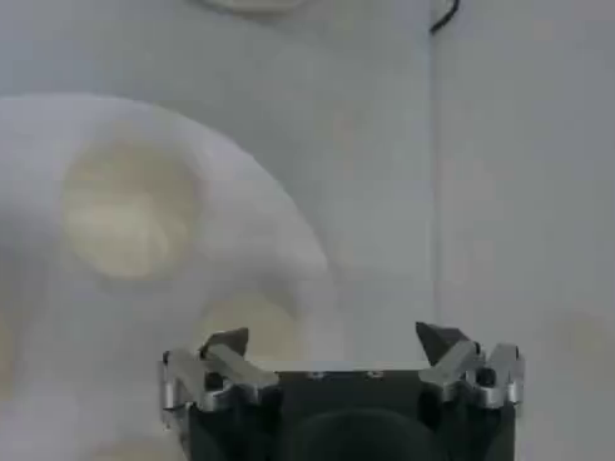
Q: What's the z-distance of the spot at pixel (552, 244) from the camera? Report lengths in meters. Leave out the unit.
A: 0.341
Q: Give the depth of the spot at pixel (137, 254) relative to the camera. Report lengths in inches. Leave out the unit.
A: 10.5
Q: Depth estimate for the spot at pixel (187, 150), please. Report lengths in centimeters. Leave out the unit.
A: 28.2
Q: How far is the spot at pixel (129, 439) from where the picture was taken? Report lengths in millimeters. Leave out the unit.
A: 245
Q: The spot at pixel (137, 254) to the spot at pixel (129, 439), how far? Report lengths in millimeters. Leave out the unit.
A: 112
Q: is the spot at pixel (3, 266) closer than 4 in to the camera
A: no
